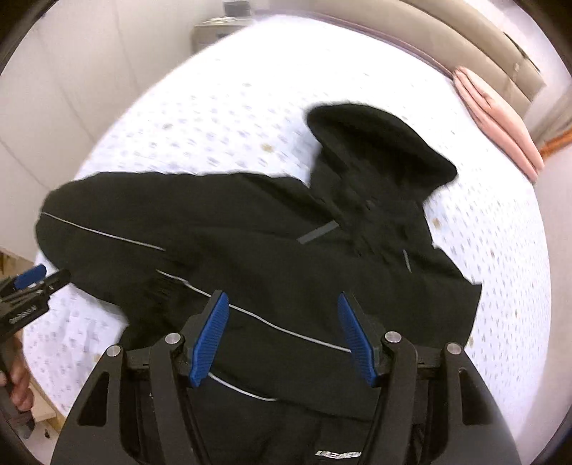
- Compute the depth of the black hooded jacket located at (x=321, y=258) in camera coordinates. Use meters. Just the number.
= 0.28
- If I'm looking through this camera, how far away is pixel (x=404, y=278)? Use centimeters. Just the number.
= 28
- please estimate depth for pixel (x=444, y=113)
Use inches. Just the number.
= 21
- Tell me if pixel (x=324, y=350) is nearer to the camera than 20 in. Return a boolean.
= true
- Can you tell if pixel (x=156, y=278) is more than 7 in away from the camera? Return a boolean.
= true
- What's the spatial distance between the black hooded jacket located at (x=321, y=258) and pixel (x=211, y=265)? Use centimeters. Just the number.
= 14
